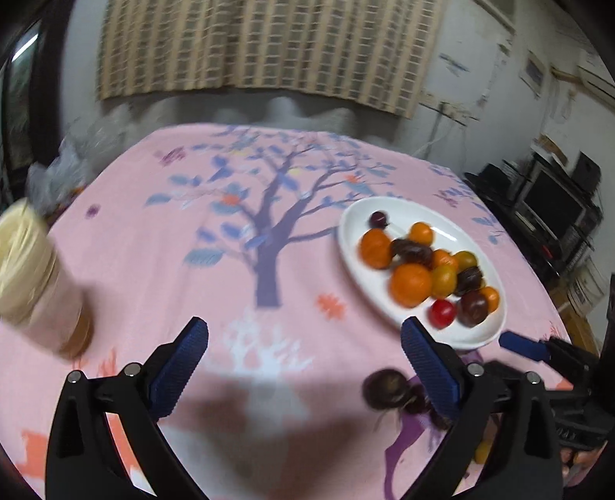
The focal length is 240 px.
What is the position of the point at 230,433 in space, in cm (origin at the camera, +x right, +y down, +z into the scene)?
(-5.3, 12.7, 12.3)

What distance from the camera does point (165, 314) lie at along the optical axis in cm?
17.6

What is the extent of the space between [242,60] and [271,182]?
60.9 centimetres

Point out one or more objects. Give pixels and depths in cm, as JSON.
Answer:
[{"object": "pink counter", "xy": [152, 270], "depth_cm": 20.3}]

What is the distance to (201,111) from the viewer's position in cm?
82.6

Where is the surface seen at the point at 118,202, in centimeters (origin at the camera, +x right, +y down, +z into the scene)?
(-26.9, -7.0, 25.7)

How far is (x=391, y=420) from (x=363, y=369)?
0.053 m

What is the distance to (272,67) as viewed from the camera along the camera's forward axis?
0.667 metres

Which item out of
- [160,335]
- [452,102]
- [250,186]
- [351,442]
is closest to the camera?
[351,442]

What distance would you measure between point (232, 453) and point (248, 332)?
10.2 cm

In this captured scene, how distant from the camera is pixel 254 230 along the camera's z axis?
0.277 m

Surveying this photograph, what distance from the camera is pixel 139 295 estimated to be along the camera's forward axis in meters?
0.180

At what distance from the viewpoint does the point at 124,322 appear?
0.515 feet

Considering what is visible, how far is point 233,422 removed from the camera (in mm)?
130

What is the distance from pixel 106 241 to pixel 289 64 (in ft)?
2.985

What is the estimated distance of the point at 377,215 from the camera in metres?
0.309

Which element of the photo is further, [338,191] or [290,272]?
[338,191]

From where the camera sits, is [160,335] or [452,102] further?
[452,102]
